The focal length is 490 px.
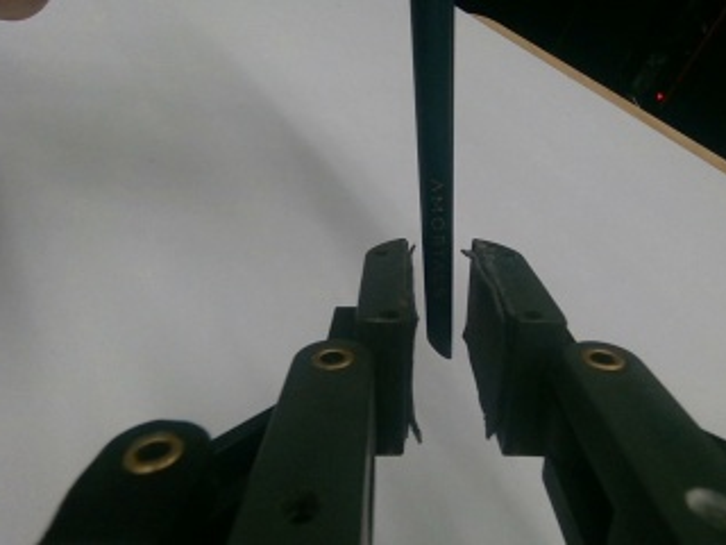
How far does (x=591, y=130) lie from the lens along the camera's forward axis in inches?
13.41

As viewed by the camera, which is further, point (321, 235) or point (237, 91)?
point (237, 91)

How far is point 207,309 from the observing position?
161 millimetres

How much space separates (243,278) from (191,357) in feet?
0.12

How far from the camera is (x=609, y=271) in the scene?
221 mm

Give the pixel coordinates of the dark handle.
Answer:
[434, 171]

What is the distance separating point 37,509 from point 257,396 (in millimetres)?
54

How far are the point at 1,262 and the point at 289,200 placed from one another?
9.8cm

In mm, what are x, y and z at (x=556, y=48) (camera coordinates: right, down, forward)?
(510, -588, 1255)

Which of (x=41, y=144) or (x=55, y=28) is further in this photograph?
(x=55, y=28)

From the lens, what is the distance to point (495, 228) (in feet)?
0.74

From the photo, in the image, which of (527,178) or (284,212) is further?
(527,178)

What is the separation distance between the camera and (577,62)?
1.29m

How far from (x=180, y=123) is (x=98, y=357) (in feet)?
0.43

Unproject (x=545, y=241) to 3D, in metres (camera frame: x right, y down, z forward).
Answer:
(0.087, -0.014, 0.227)

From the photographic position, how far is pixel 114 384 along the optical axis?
5.38 inches

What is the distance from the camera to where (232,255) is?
0.589ft

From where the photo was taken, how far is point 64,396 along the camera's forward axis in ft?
0.43
